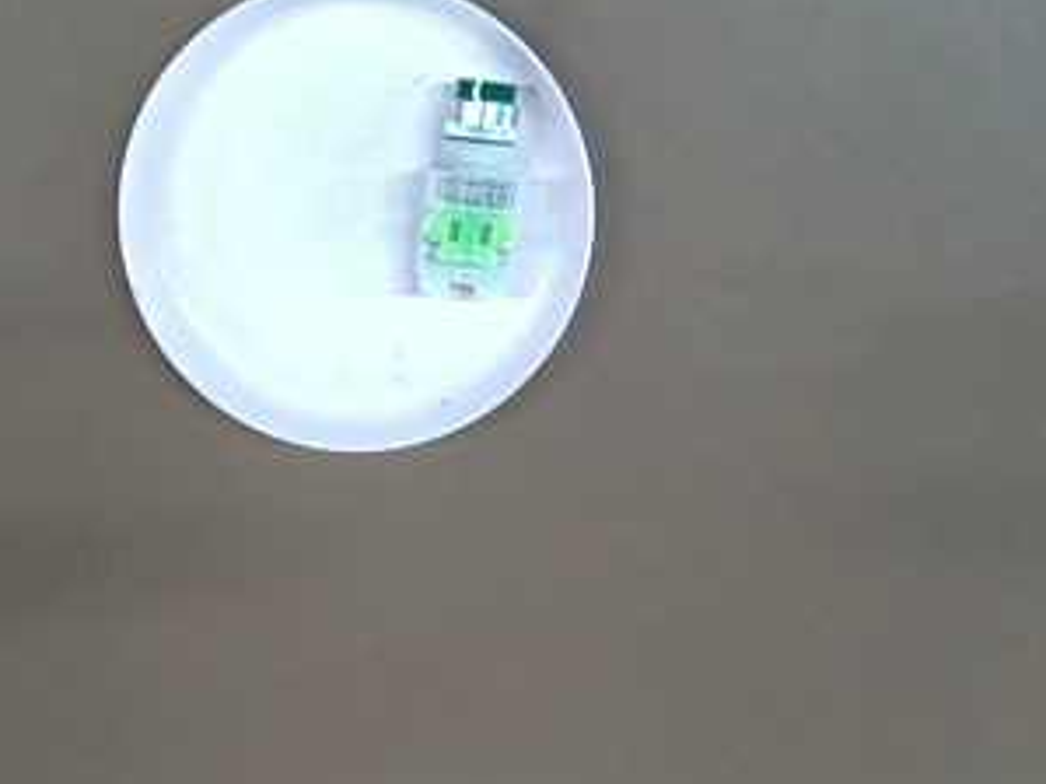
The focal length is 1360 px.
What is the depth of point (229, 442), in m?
0.57
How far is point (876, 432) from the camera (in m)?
0.56
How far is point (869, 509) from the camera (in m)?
0.57
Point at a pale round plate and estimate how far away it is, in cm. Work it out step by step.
Pixel: (285, 131)
Edges: (120, 213), (592, 213)
Size in the image = 592 - 120 = 472 px
Real size ≈ 18.6 cm
Distance = focal length · real size / size in the image = 1360 · 18.6 / 472 = 53.6 cm
